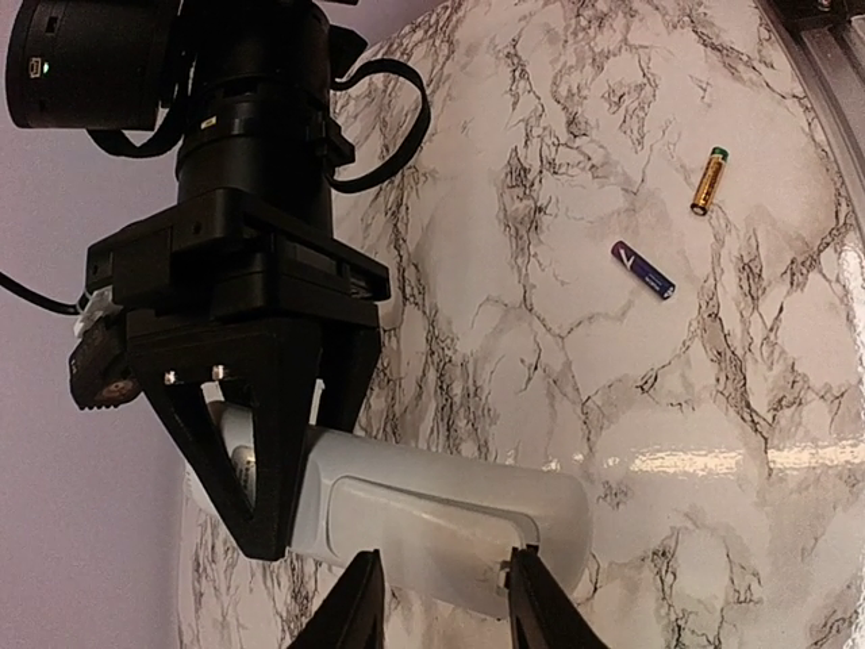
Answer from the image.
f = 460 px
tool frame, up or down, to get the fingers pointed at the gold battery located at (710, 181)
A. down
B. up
B
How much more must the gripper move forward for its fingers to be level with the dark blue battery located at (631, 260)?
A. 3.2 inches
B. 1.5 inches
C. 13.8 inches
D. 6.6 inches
D
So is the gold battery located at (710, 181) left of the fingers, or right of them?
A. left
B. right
B
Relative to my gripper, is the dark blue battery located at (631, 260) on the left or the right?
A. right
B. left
A
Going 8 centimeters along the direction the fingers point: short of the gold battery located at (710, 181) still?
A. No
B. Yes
B
